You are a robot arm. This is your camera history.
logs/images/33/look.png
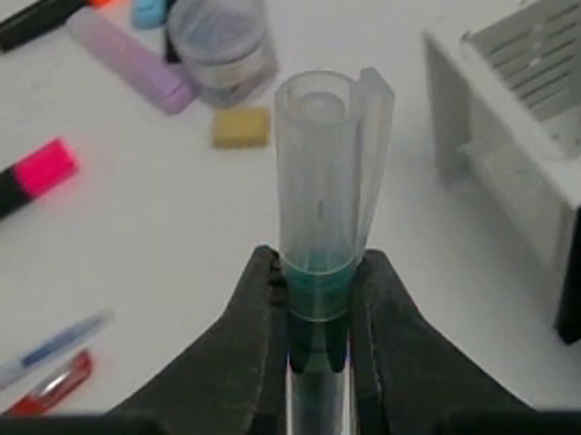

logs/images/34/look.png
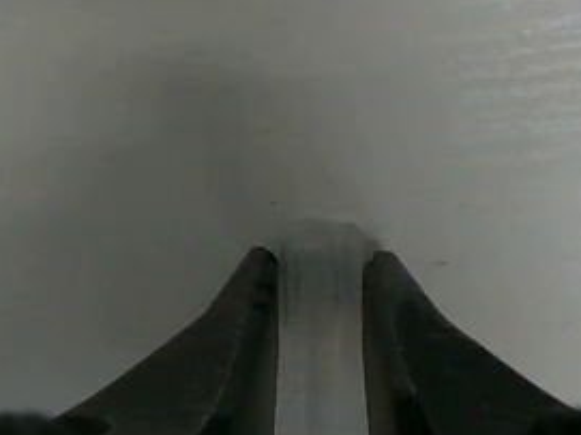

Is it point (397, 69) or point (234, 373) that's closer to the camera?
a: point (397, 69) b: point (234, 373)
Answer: b: point (234, 373)
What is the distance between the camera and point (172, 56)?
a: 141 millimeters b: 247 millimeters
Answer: a: 141 millimeters
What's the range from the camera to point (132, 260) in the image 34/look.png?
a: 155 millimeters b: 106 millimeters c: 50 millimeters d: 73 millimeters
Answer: a: 155 millimeters
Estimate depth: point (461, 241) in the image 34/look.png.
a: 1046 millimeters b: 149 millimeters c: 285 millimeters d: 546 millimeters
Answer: b: 149 millimeters
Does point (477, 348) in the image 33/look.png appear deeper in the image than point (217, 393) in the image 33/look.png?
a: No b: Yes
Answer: b: Yes
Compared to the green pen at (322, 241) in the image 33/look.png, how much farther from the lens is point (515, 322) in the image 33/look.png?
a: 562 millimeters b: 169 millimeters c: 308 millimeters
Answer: c: 308 millimeters
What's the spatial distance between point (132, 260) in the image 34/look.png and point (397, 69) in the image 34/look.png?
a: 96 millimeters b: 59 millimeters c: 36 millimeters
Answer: b: 59 millimeters
